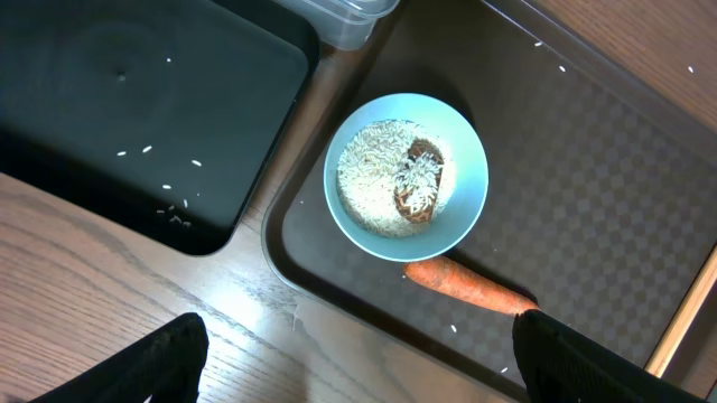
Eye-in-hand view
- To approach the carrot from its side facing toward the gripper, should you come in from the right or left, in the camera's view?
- Left
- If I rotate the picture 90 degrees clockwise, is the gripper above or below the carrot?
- Above
